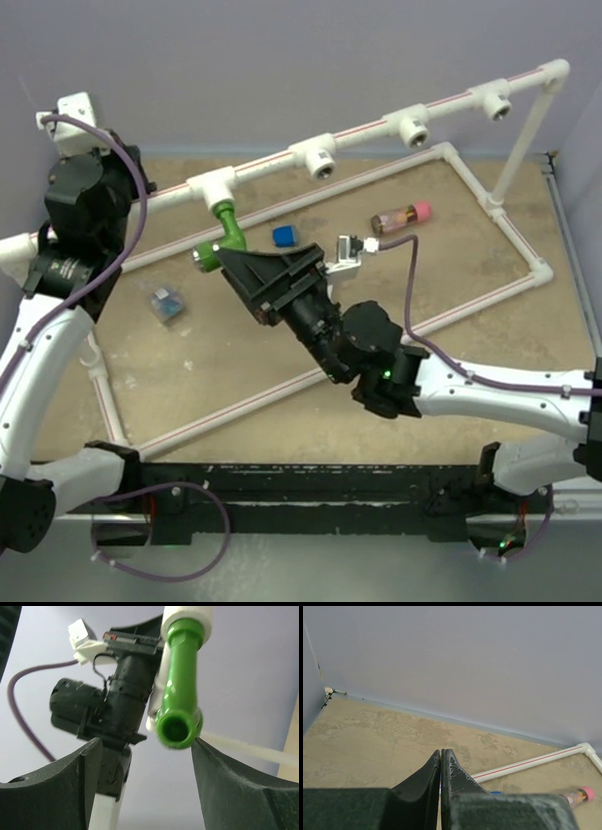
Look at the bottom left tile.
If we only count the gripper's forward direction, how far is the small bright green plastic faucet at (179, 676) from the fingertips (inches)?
Looks like 0.8 inches.
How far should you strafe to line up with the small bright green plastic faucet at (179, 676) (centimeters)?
2.1 centimeters to the right or so.
